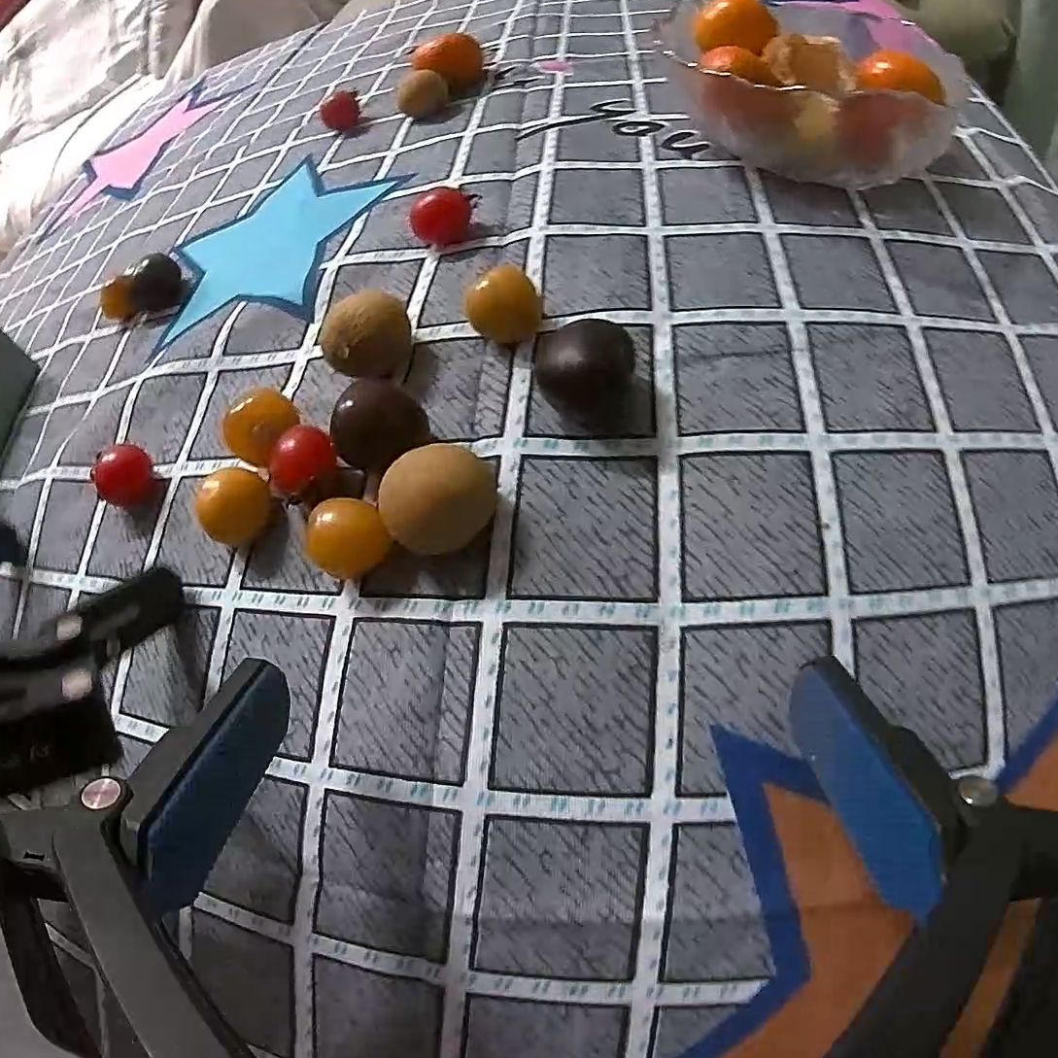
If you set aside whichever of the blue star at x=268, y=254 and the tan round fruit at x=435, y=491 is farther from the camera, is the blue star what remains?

no

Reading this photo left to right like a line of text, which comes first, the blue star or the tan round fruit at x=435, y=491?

the blue star

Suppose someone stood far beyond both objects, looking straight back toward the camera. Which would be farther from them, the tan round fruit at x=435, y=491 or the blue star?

the tan round fruit

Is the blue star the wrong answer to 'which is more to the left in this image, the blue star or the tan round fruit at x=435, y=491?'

no

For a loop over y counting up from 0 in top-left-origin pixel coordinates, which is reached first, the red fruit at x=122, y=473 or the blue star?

the blue star

